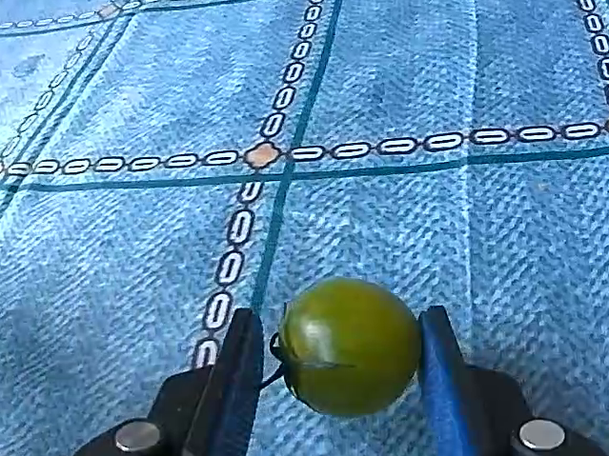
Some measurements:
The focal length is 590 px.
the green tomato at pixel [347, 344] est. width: 1 inch
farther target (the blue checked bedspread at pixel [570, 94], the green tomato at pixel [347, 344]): the blue checked bedspread
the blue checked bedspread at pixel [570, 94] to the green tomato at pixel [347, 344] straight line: 5 inches
